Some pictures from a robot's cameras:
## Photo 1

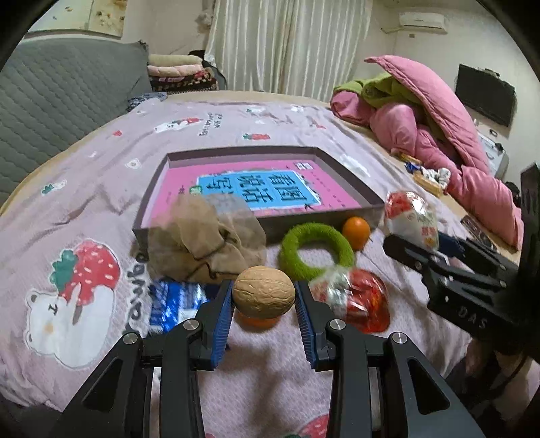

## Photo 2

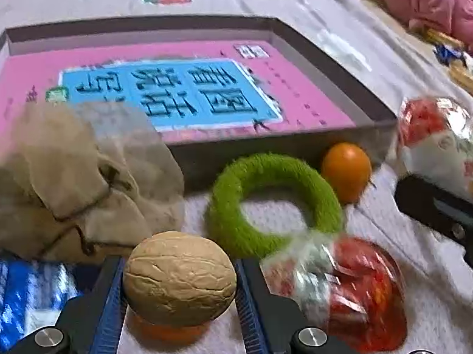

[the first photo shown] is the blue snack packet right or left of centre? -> Left.
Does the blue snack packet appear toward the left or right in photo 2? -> Left.
